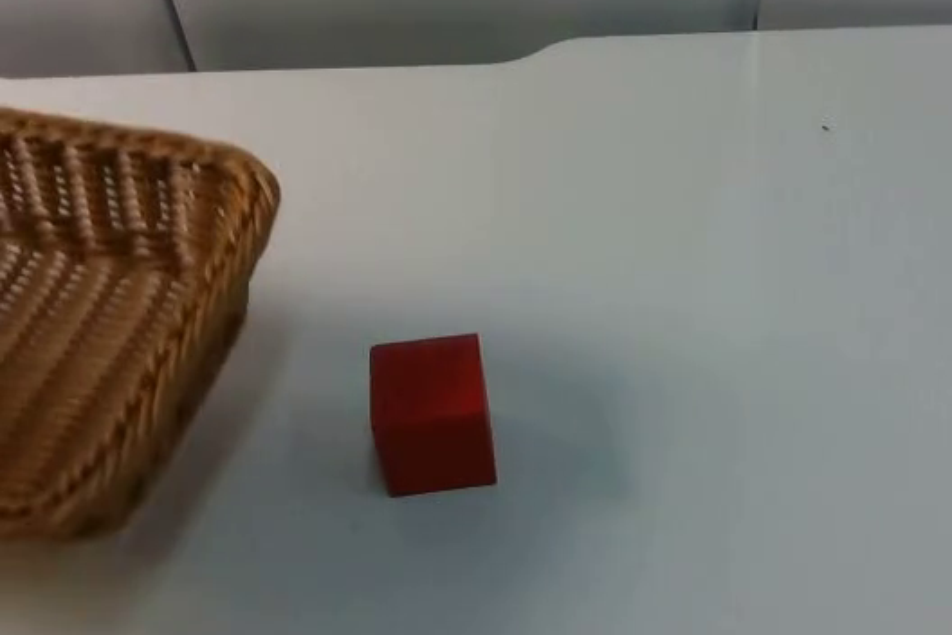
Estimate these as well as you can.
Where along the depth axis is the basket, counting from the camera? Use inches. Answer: 22.1 in
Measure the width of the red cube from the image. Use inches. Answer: 1.9 in
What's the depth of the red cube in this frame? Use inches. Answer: 18.1 in
